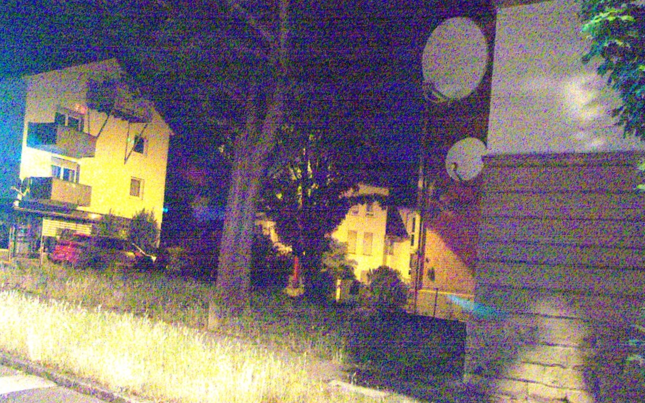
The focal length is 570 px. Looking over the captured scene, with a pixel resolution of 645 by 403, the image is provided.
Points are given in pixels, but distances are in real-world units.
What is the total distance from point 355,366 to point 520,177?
329cm

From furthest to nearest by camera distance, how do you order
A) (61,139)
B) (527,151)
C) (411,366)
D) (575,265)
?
(61,139) → (411,366) → (527,151) → (575,265)

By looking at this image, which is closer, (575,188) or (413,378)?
(575,188)

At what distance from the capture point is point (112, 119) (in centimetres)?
3379

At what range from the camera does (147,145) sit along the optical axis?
120ft

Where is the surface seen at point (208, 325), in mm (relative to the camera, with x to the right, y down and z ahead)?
(-2025, 2119, 9837)

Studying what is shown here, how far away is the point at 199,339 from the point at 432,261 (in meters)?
15.2

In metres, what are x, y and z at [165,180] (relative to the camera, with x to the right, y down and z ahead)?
(-10.58, -1.36, 37.93)

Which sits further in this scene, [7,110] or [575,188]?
[7,110]

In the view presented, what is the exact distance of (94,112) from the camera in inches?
1279

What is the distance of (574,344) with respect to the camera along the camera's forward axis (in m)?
6.83

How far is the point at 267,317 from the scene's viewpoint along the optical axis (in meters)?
11.0

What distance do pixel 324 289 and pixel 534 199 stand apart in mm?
11460

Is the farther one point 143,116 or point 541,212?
point 143,116

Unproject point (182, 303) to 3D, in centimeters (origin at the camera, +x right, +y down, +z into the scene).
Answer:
(-292, 203, 1154)

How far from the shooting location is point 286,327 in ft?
33.7

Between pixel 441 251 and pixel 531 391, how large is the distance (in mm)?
15035

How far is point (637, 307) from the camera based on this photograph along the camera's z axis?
667 cm

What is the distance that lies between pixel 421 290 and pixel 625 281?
15.9 meters

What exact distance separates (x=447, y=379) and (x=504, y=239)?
1981 millimetres

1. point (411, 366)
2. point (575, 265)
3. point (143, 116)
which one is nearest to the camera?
point (575, 265)

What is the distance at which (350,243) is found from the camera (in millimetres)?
41881

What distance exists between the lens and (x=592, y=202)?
23.0 feet
